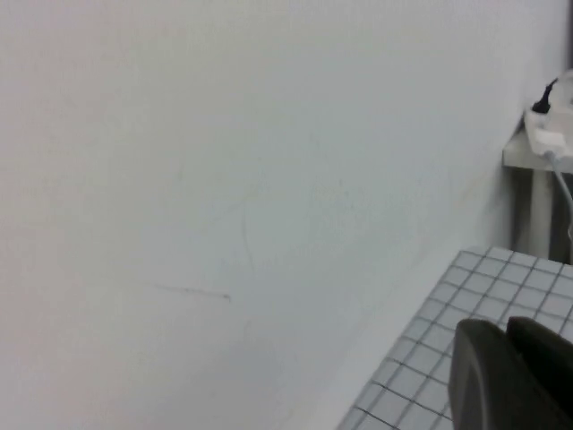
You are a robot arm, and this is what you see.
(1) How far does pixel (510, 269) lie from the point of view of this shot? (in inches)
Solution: Pixel (510, 269) sits about 40.8in away.
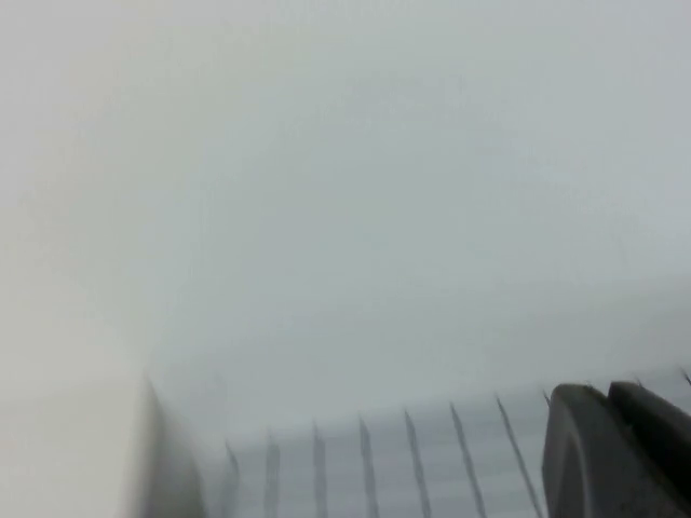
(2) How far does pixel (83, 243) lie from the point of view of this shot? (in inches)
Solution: Pixel (83, 243) sits about 22.7in away.
